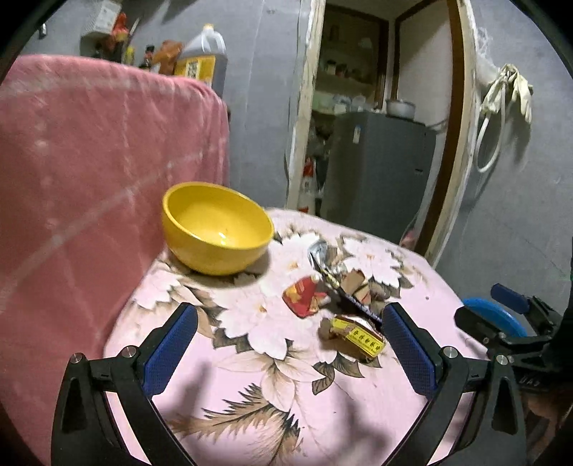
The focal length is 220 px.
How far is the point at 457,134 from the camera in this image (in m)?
0.66

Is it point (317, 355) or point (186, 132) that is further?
point (186, 132)

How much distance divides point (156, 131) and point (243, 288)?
8.31 inches

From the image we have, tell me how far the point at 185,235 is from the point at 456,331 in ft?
1.15

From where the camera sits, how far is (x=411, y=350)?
2.84 inches

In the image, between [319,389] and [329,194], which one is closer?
[319,389]

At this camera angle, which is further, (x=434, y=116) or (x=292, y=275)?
(x=434, y=116)

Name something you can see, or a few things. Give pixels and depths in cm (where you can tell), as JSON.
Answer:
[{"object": "pink flowered cloth", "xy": [272, 366], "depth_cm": 16.1}, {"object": "yellow bowl", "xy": [215, 228], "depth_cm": 30.3}, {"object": "red wrapper", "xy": [303, 296], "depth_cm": 22.0}, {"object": "yellow box", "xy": [358, 339], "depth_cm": 17.2}, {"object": "grey fridge", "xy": [376, 176], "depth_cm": 104.8}, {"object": "pink checked cloth", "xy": [90, 179]}]

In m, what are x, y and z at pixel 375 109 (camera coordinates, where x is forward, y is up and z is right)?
(1.547, 1.142, 0.756)

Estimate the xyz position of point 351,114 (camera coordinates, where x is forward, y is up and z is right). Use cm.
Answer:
(105.7, 71.9, 36.0)

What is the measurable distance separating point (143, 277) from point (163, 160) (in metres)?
0.15

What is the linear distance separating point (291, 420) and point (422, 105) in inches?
66.40

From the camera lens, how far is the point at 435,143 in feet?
3.23

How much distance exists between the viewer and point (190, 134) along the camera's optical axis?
0.29m

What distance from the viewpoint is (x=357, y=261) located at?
308mm

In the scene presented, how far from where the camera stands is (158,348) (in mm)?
67

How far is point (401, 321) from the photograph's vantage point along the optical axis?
8.6 centimetres

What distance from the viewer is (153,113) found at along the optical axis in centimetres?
18.2
